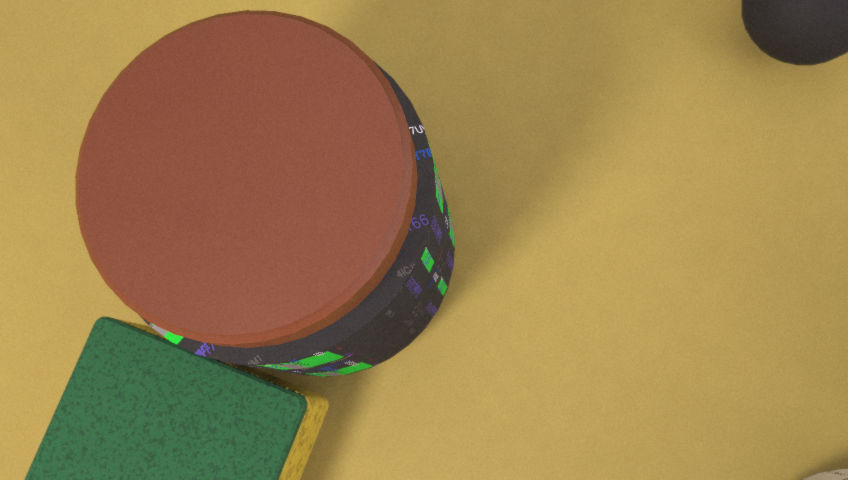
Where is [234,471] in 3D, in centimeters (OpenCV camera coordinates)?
(-5.7, 7.0, 25.4)

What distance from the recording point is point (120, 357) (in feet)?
0.867

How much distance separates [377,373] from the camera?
29.3cm

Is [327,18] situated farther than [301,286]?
Yes

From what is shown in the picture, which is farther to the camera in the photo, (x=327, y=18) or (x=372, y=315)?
(x=327, y=18)

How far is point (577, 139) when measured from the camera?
0.990 ft

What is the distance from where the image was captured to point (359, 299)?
0.200 m

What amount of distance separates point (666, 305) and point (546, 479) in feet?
0.234

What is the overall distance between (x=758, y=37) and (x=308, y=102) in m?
0.164

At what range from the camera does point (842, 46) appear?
0.889ft

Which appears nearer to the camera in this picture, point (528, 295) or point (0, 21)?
point (528, 295)

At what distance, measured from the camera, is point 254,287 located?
193 millimetres

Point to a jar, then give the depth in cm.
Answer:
(266,197), 19.7 cm

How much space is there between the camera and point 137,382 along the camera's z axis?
262 mm

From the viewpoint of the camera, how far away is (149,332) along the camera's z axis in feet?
0.885

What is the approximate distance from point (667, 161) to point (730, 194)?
0.024 m

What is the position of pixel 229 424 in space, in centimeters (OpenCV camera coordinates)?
(-5.9, 5.6, 25.6)

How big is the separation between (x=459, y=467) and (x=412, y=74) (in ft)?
0.466
